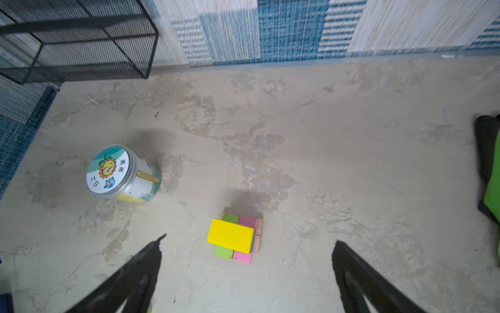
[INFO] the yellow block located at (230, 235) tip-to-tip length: 60 millimeters.
